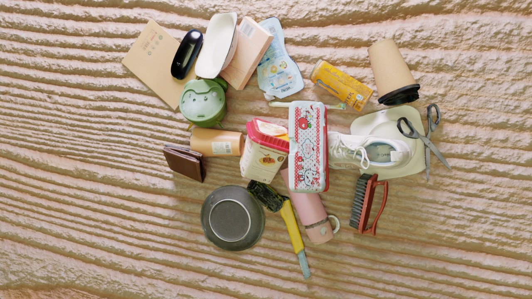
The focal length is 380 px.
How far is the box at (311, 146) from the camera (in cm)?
84.4
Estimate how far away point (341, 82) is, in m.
0.858
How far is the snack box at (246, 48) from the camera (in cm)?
92.8
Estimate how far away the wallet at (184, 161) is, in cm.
97.3
